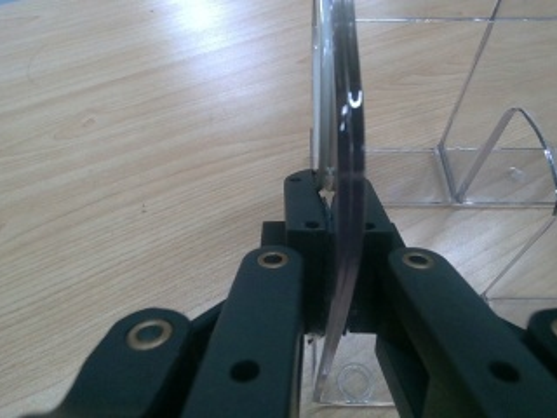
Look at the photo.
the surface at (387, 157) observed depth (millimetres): 230
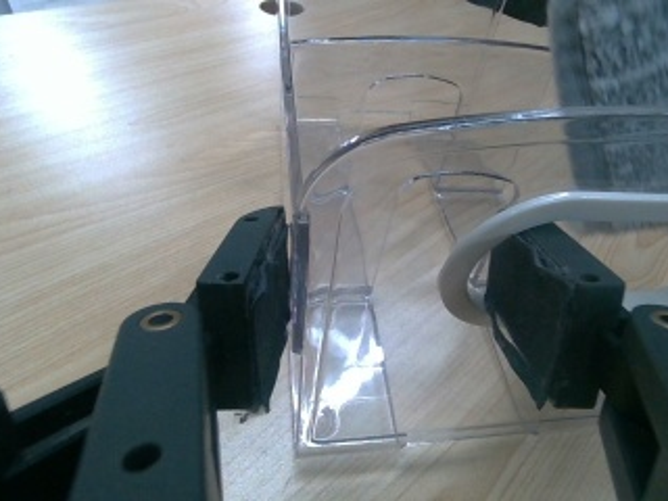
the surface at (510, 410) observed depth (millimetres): 194
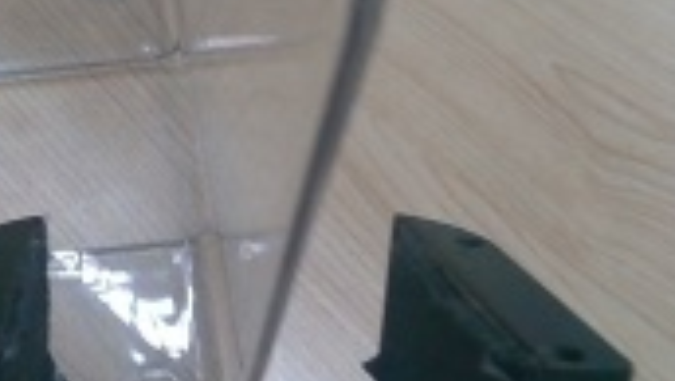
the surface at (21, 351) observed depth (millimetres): 77
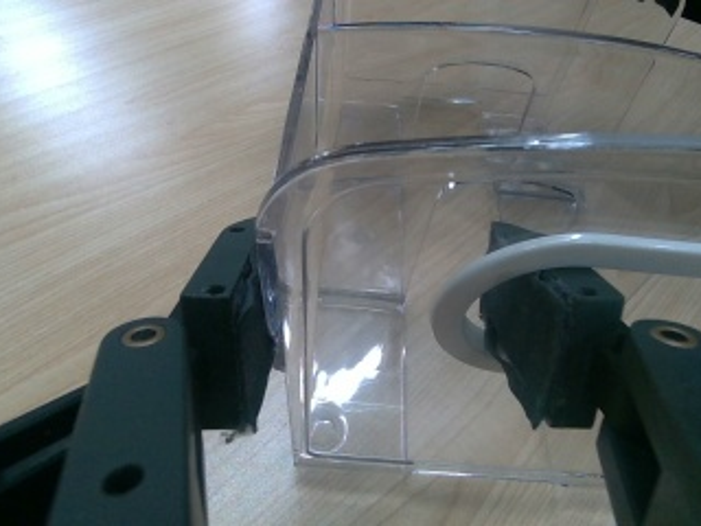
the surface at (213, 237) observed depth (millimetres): 241
